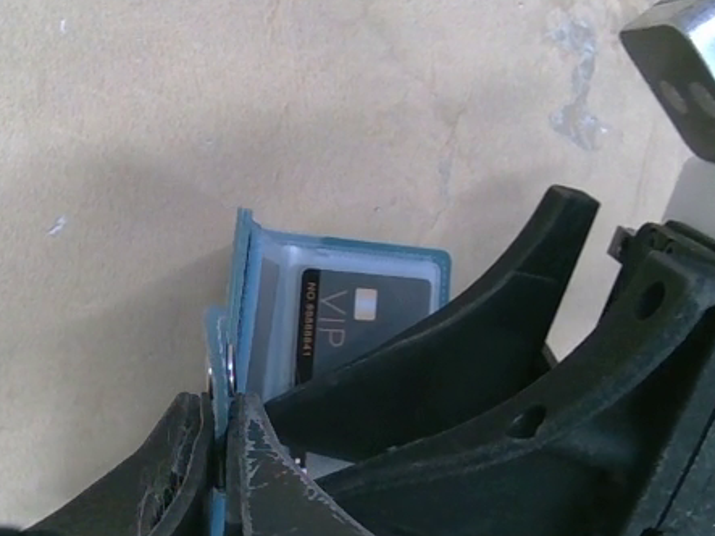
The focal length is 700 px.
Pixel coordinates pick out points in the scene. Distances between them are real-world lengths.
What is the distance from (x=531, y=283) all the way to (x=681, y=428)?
0.244ft

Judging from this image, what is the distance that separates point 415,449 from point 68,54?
147 millimetres

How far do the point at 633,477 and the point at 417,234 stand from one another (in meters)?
0.143

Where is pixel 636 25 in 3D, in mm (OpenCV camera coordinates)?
(62, -54, 168)

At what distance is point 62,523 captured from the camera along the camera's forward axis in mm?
73

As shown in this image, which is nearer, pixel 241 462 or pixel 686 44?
pixel 241 462

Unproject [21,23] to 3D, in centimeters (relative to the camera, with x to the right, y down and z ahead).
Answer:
(-9.5, -7.0, 18.7)

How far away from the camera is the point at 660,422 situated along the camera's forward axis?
143mm

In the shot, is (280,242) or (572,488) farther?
(280,242)

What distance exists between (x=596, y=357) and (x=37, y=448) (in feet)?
0.493

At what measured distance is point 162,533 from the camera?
0.071 m

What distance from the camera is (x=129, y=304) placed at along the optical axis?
20.6 cm

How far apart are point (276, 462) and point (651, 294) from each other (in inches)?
3.39

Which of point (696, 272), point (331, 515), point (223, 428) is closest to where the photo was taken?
point (331, 515)

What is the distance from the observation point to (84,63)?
0.650 ft

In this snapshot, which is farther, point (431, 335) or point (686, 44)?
point (431, 335)

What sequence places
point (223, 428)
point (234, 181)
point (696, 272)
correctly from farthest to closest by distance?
point (234, 181) > point (696, 272) > point (223, 428)

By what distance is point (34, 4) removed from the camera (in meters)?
0.190

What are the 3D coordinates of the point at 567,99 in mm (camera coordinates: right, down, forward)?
(90, -74, 323)

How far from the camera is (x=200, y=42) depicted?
220 millimetres

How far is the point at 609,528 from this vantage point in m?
0.146

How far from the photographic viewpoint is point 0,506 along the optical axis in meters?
0.183

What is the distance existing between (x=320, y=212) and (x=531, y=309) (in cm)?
8.0
